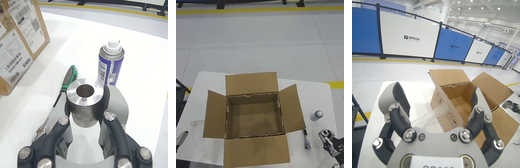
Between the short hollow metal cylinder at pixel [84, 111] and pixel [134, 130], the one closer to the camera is the short hollow metal cylinder at pixel [84, 111].
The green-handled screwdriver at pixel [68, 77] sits 243 mm from the camera.
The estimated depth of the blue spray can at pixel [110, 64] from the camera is 185 mm.
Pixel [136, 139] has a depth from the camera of 185 mm.
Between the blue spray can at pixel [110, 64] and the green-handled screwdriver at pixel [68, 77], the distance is 102 mm.
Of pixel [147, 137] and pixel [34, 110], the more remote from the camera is pixel [34, 110].
